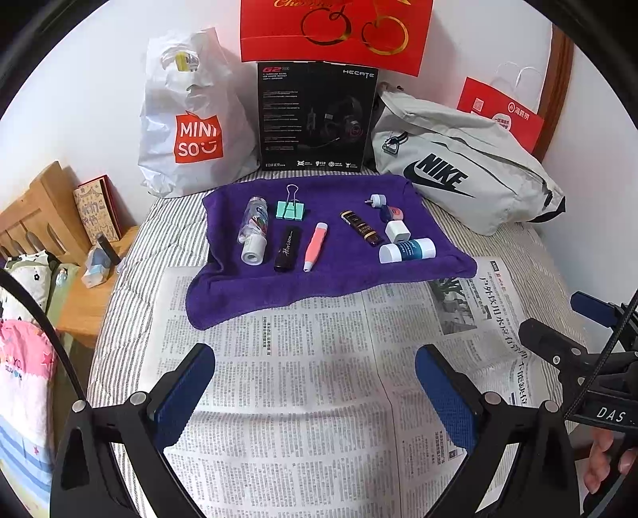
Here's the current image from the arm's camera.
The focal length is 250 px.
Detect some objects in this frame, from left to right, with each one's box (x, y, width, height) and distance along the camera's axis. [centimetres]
white Nike bag: [138, 28, 120, 170]; 30.8 cm
newspaper sheet: [139, 257, 416, 261]; 21.6 cm
purple towel: [186, 175, 291, 155]; 25.8 cm
clear plastic bottle: [238, 197, 30, 69]; 31.5 cm
black headset box: [258, 61, 120, 111]; 37.6 cm
teal binder clip: [276, 184, 28, 37]; 36.7 cm
coral pink pen: [303, 222, 25, 50]; 32.3 cm
black gold tube: [340, 210, 43, 37]; 35.5 cm
white Nike bag: [371, 83, 194, 152]; 33.5 cm
white cylindrical bottle: [379, 238, 57, 26]; 30.6 cm

